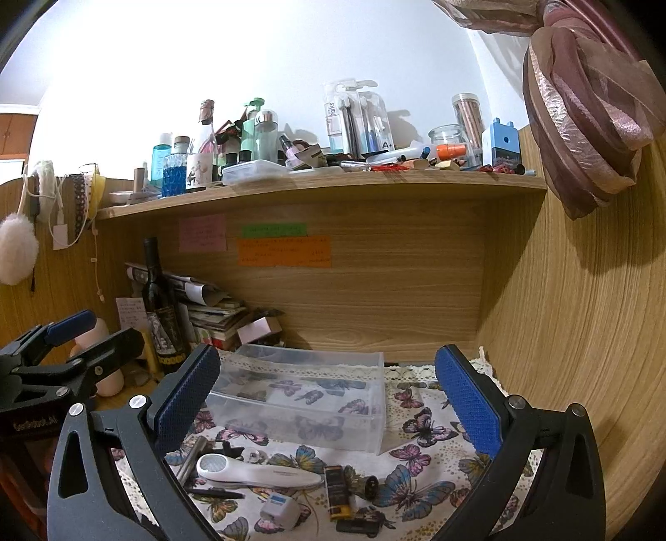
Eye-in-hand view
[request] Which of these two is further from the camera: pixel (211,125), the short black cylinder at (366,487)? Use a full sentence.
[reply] Between pixel (211,125) and the short black cylinder at (366,487), the one lying at greater depth is pixel (211,125).
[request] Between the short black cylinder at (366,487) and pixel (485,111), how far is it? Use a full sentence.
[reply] The direct distance between pixel (485,111) and the short black cylinder at (366,487) works out to 69.0 centimetres.
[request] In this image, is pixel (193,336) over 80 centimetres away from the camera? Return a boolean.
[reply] false
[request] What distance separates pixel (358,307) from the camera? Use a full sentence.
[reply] Pixel (358,307) sits 52.4 centimetres from the camera.
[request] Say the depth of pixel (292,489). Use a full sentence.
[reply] From the viewpoint of this photo, pixel (292,489) is 22.1 centimetres away.
